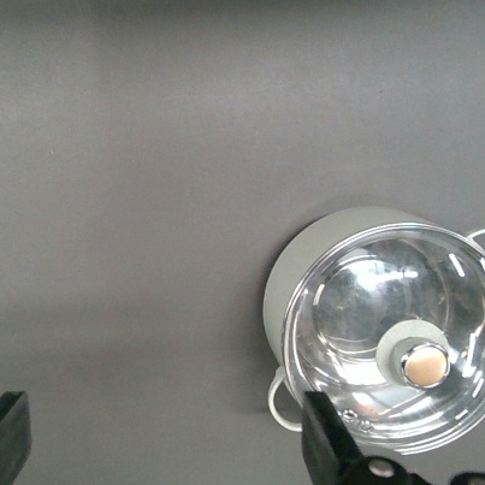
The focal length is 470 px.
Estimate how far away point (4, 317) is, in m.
0.605
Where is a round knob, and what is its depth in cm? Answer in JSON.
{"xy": [426, 362], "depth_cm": 41.9}
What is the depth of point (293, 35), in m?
0.542
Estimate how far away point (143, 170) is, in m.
0.571
